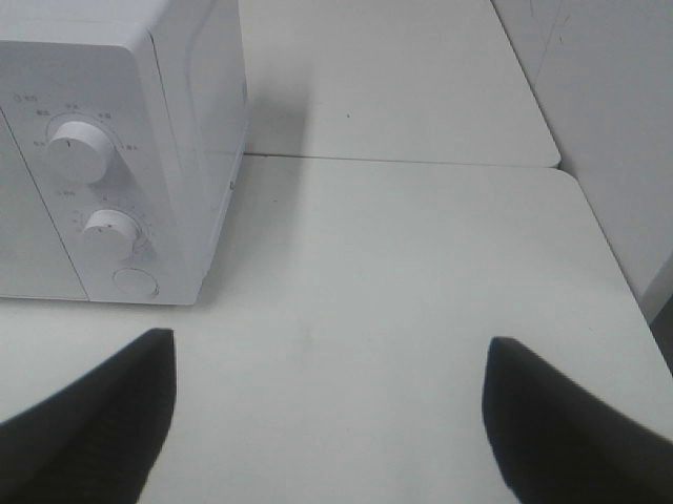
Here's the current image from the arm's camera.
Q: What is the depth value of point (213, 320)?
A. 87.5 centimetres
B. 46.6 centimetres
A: B
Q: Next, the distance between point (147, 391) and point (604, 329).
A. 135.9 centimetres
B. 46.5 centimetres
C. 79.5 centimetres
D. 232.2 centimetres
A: B
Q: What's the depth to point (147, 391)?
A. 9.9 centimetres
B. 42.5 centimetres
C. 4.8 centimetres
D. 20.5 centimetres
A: A
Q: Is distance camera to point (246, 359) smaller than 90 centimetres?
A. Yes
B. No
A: A
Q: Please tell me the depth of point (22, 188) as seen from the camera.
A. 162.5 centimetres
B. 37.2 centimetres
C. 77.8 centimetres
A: B
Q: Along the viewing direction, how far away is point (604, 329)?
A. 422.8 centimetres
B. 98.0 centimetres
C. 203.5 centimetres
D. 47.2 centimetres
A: D
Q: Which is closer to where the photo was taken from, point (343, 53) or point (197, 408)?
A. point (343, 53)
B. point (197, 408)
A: B
